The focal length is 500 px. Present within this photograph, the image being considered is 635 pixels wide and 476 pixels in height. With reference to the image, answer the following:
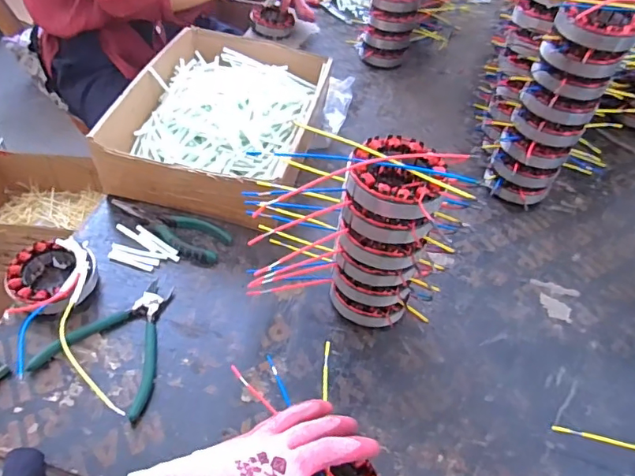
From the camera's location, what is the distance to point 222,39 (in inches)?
30.92

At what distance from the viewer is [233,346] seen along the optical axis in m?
0.512

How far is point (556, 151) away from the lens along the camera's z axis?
2.155ft

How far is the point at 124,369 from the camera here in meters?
0.483

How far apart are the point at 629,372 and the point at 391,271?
287 millimetres

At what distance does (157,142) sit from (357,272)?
351mm

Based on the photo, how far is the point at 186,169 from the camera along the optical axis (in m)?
0.569

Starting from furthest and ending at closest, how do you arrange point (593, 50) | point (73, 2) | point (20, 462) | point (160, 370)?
point (73, 2), point (593, 50), point (160, 370), point (20, 462)

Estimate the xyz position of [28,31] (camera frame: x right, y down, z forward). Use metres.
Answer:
(-0.622, -0.444, 1.046)

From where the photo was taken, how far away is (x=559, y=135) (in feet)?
2.103

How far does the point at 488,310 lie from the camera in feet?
1.912

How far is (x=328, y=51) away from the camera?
0.967 metres

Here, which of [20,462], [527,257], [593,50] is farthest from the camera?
[527,257]

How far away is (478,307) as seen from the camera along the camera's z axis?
1.915 ft

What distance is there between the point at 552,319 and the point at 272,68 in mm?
526

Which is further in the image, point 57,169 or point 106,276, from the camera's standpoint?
point 57,169

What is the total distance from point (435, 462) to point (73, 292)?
1.249 feet

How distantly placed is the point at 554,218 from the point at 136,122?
1.934ft

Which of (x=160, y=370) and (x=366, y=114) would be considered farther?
(x=366, y=114)

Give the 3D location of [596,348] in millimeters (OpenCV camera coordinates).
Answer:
(305, 121, 562)

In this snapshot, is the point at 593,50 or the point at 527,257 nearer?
the point at 593,50

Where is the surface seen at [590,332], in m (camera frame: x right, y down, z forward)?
(0.307, 0.107, 0.578)

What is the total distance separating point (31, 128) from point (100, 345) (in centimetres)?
166.0
